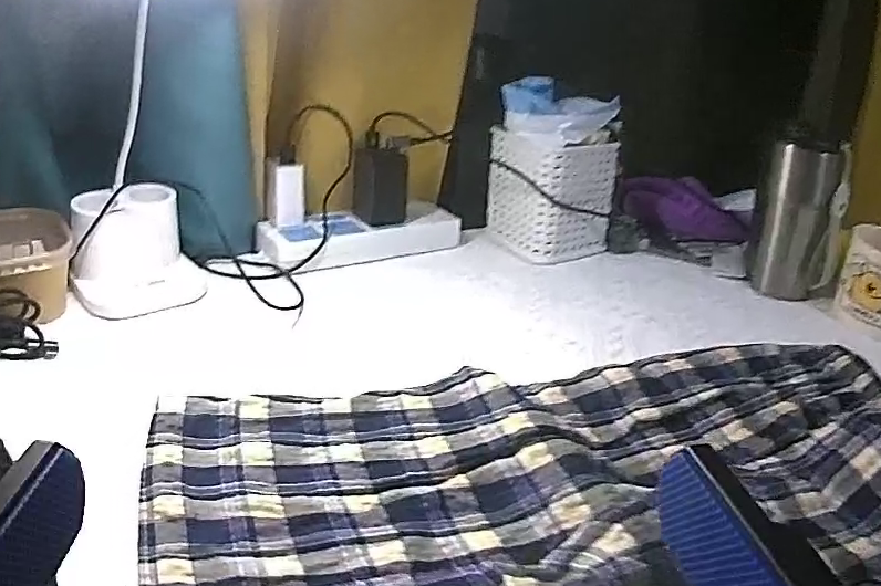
In an unaltered print of this photo, which half, left or right, should you tell a friend to check for the white basket at x=577, y=176?
=> right
Which side should I shove the white basket at x=577, y=176 from, right or left, so it slides out of the frame across the closer side edge?
=> left
